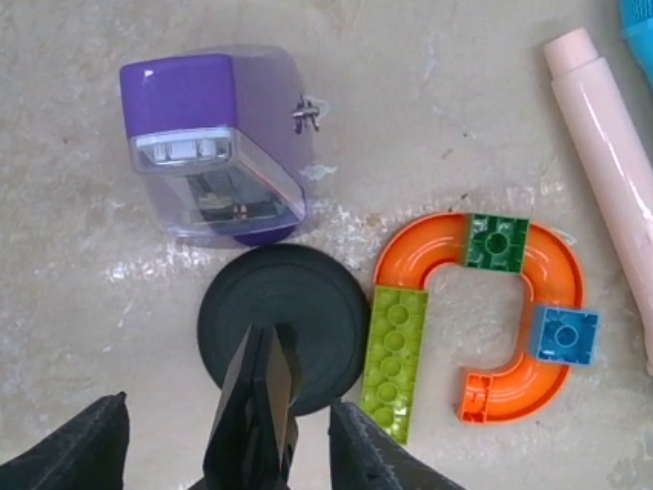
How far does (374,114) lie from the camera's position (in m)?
0.42

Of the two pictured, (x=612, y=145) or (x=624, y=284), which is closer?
(x=612, y=145)

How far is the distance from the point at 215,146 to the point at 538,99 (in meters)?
0.26

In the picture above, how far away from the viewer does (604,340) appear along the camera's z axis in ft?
1.41

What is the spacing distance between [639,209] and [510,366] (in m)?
0.12

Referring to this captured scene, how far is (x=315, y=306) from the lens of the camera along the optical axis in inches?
15.99

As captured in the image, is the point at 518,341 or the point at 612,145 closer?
the point at 612,145

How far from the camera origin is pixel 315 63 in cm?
41.5

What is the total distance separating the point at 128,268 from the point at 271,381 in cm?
29.5

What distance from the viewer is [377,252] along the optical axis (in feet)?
1.38

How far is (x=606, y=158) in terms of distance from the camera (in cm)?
39.5

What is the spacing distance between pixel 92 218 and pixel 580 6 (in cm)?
32.4

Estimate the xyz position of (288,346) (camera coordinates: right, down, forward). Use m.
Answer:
(-0.024, 0.062, 0.396)

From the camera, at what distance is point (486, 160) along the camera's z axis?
0.42 metres

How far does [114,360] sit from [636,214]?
0.33m

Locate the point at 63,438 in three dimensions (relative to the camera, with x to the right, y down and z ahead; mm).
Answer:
(-45, 33, 107)

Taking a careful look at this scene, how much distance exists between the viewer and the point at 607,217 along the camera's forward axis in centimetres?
40.6

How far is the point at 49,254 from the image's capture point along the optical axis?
16.32 inches

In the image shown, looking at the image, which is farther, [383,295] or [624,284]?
[624,284]

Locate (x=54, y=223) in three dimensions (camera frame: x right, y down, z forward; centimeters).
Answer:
(-17.6, -1.4, 41.4)

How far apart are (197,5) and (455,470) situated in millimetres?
337
